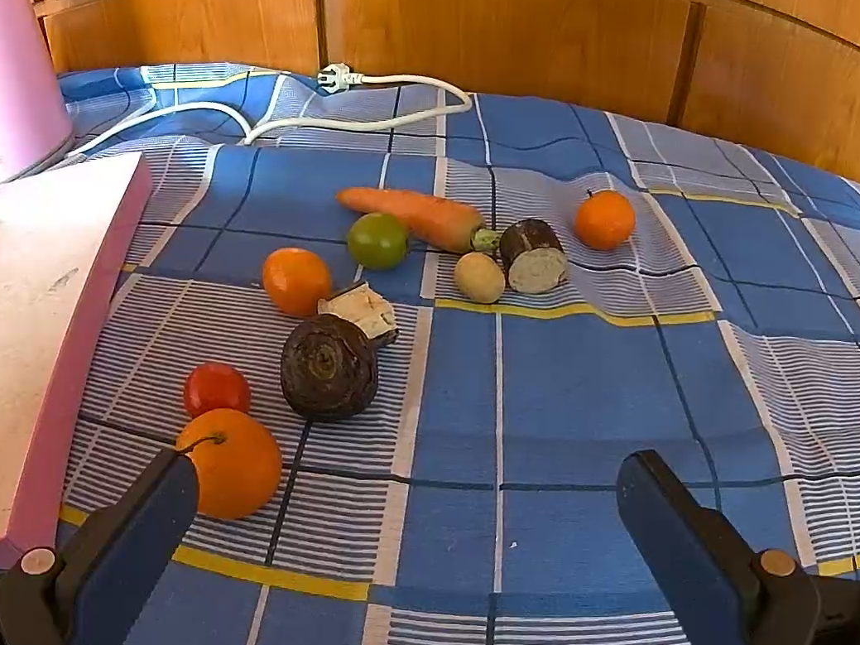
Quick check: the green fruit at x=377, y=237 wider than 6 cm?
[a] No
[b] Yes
a
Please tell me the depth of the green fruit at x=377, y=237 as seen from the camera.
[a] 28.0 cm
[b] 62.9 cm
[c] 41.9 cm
a
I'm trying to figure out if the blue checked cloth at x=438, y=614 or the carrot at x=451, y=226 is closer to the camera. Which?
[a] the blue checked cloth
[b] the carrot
a
